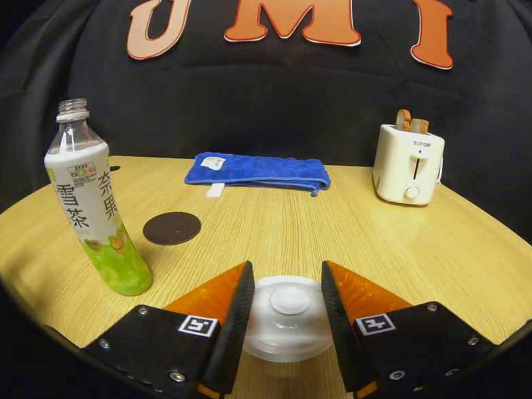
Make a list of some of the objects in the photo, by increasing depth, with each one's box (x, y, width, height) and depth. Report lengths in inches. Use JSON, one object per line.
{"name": "dark round coaster", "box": [143, 212, 58, 33], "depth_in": 11.4}
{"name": "white toaster", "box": [372, 124, 73, 81], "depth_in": 14.9}
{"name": "bread slice", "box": [395, 109, 17, 22], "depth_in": 17.4}
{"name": "blue towel", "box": [185, 152, 146, 44], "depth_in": 19.6}

